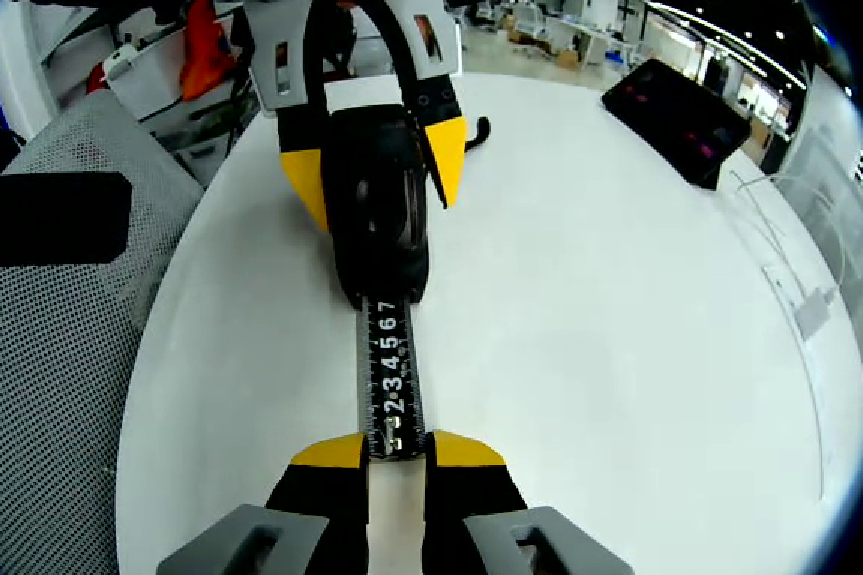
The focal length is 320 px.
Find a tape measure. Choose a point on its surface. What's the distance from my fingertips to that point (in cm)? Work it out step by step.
Where the fingertips would meet: pixel (408, 420), depth ~ 12.5 cm
Tape measure: pixel (392, 419), depth ~ 12.1 cm
Forward = object depth - fingertip depth = 12.1 - 12.5 = -0.4 cm
Right of the fingertips ~ -0.7 cm
Down from the fingertips ~ -0.3 cm
Total distance = sqrt(forward**2 + right**2 + down**2) = sqrt((-0.4)**2 + (-0.7)**2 + (-0.3)**2) = 0.9 cm
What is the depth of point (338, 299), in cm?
17.8
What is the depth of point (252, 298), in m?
0.18
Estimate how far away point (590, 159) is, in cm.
25.6
